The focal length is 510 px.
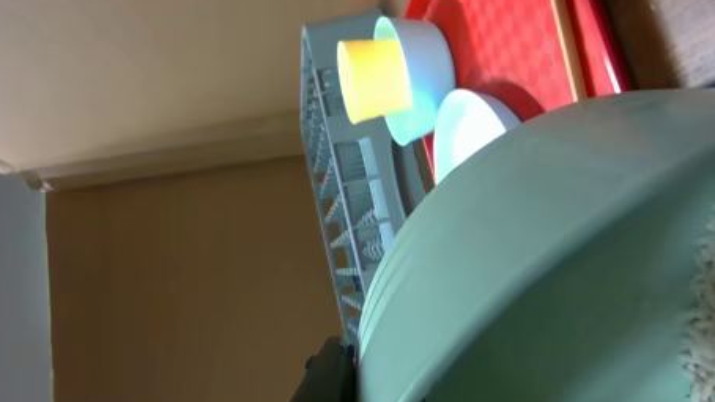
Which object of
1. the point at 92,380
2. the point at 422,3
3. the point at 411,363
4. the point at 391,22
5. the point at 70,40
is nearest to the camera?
the point at 411,363

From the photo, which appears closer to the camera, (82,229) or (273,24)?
(273,24)

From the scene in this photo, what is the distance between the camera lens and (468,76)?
0.414 metres

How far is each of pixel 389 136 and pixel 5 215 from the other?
2608 mm

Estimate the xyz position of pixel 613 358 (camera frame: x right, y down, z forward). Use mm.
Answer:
(63, 38, 127)

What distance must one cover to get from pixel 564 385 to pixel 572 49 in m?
0.195

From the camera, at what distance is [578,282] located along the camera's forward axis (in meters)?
0.115

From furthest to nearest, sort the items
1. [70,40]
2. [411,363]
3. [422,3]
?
[70,40] > [422,3] > [411,363]

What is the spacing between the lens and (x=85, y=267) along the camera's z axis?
1.105 meters

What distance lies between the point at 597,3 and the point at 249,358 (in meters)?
1.040

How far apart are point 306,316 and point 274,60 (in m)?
0.557

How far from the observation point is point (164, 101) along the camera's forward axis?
3.300 feet

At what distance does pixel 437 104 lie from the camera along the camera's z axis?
436 millimetres

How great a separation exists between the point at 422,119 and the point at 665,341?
0.338 m

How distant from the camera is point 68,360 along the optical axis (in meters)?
1.072

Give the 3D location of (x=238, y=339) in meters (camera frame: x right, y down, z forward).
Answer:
(-0.257, 0.298, 1.122)

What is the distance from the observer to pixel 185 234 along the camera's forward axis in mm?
1145

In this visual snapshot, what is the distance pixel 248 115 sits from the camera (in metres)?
1.159

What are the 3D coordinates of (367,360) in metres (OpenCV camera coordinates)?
(0.002, 0.023, 0.075)

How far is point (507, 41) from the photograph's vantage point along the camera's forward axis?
33.7 centimetres

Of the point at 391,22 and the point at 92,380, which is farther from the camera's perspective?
the point at 92,380

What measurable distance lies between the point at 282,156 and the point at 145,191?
317 millimetres

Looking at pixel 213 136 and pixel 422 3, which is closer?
pixel 422 3
